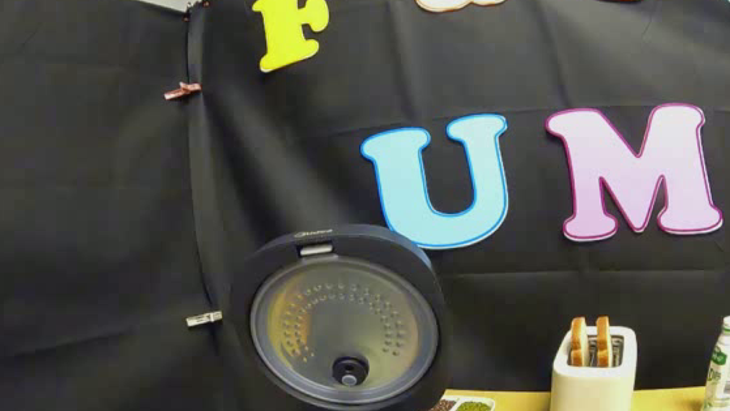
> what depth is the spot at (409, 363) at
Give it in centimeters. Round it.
Maybe 43 centimeters.
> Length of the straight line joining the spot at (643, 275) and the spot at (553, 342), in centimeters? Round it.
Estimated: 26 centimeters.
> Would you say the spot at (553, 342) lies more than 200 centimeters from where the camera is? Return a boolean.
false
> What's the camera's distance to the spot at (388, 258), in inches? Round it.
15 inches or so.
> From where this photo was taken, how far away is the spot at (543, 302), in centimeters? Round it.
Approximately 80 centimeters.
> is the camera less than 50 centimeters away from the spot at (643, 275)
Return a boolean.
false
